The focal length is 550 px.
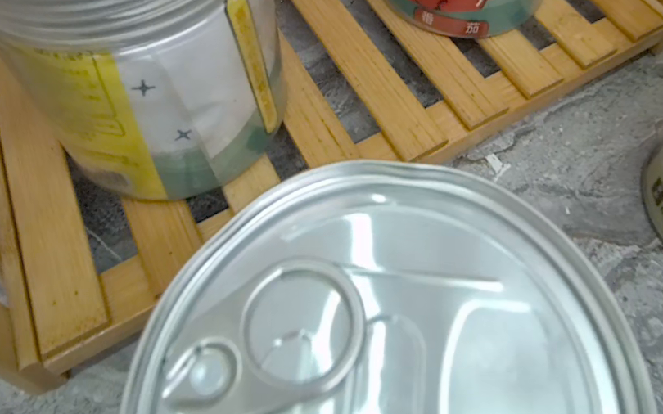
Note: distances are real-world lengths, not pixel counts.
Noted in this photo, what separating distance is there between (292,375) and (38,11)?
0.10 meters

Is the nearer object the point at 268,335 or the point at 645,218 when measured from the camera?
the point at 268,335

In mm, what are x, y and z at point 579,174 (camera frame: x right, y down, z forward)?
(102, -12, 217)

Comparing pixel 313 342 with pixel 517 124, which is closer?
pixel 313 342

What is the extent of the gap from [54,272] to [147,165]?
44mm

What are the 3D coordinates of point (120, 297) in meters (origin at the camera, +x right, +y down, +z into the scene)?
(-0.064, 0.025, 0.186)

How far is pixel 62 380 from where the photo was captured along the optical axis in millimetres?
192

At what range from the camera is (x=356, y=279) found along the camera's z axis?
0.306 ft

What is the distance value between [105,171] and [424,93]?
0.13 meters

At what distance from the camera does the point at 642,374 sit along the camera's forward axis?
0.08 metres

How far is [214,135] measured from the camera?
0.18 metres

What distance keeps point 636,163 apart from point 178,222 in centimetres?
18.0

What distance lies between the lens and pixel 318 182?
101mm

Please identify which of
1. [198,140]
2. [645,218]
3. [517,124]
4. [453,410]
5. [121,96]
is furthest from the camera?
[517,124]

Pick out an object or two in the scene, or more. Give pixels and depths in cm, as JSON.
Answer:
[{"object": "silver pull-tab can", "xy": [382, 374], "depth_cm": 8.7}]

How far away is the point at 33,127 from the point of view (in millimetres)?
218

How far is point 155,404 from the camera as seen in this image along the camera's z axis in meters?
0.09

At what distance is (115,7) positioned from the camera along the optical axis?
128mm
